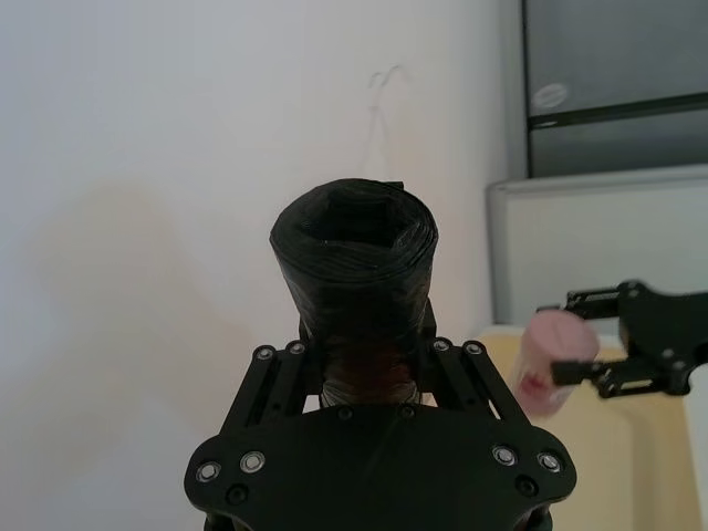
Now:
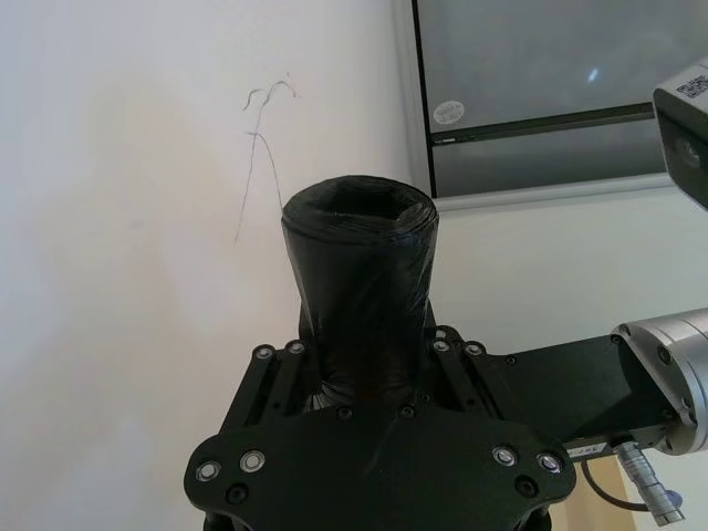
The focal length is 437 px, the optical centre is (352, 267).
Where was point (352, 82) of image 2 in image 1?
[455, 66]
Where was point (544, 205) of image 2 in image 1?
[643, 189]
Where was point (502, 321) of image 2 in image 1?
hidden
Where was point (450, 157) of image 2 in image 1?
[549, 140]
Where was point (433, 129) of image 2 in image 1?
[533, 113]
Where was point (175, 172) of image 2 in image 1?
[322, 133]
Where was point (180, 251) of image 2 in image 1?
hidden
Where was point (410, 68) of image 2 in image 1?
[513, 50]
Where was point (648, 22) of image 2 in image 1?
out of view
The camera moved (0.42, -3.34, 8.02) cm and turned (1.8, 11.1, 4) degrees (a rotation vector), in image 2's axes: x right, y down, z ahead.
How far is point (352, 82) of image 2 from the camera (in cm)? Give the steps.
Same point in image 1: (455, 66)
Lens distortion: small
With the camera's turn undone = (455, 66) rotated by (-1.8, -11.1, -4) degrees = (355, 83)
Shift in x = 355 − 352 = 3 px, too small to triangulate
Depth ≈ 56.7 cm
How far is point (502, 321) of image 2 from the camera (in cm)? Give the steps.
Same point in image 1: hidden, so can't triangulate
Depth ≈ 85.6 cm
